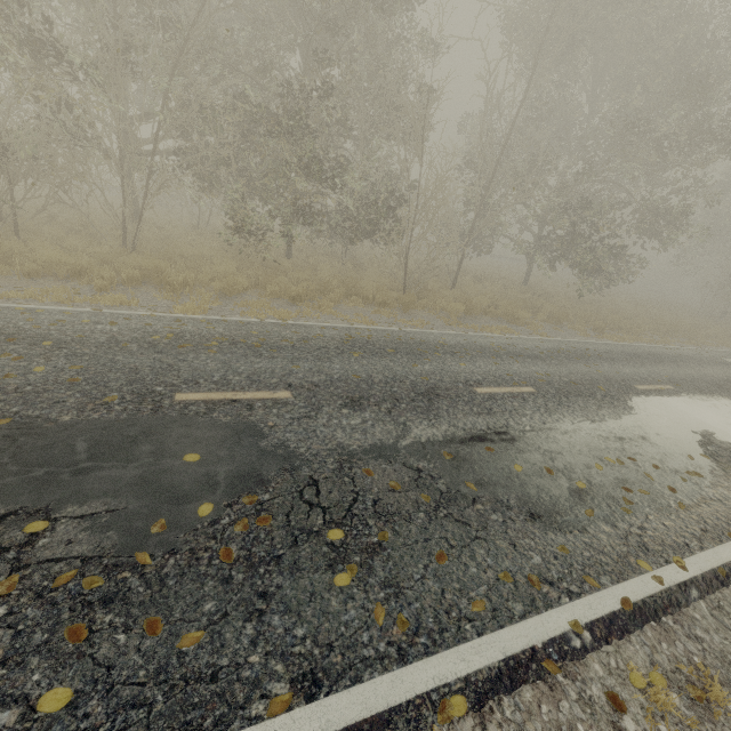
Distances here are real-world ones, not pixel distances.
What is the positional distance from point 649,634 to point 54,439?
5902 millimetres

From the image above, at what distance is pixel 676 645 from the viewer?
127 inches

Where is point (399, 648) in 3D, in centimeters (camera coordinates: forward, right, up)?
(263, 24, -204)

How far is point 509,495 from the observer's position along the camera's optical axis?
171 inches

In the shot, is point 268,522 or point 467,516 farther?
point 467,516

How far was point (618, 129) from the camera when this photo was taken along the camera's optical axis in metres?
17.3

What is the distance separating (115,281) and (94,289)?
1.61ft

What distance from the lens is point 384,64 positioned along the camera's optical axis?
13453mm

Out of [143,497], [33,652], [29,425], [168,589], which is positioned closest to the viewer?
[33,652]

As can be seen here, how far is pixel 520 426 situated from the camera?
5.88 meters

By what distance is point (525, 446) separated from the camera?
538 centimetres

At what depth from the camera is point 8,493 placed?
3.03 m

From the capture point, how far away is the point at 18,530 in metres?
2.79

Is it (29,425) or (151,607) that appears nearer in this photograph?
(151,607)

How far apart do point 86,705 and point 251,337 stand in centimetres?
573

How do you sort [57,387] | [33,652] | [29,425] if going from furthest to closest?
[57,387] → [29,425] → [33,652]

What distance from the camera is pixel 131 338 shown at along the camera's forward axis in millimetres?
6094

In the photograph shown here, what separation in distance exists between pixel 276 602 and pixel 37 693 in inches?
53.4

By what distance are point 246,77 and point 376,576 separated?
17255 mm

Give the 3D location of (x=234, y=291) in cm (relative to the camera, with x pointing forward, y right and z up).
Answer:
(1001, -358, 202)

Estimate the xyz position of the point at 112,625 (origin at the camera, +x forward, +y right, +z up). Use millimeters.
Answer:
(2381, -1648, -1693)

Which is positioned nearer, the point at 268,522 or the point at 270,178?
the point at 268,522
